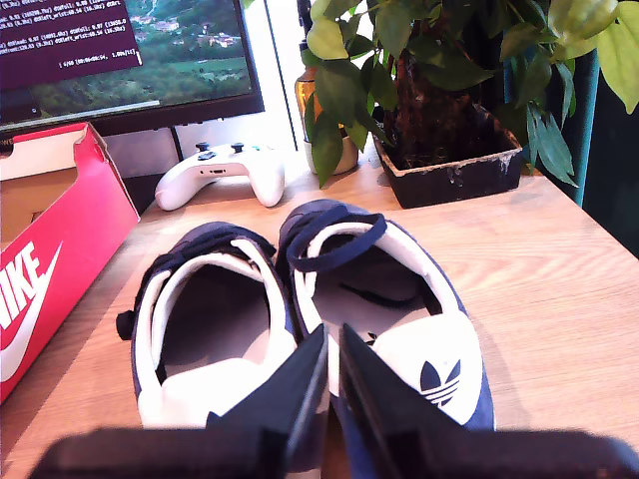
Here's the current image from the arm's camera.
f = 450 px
The depth of the surface at (355, 184) is 522 mm.
The estimated depth of the surface at (354, 82) from the camera is 414 mm.
The camera is separated from the surface at (571, 291) by 315 mm.
Between the surface at (11, 87) and the surface at (374, 254), the one closer to the camera is the surface at (374, 254).
Along the camera's viewing axis, the surface at (461, 167) is 426 mm out.
From the look of it, the surface at (238, 265) is 261 mm from the camera.
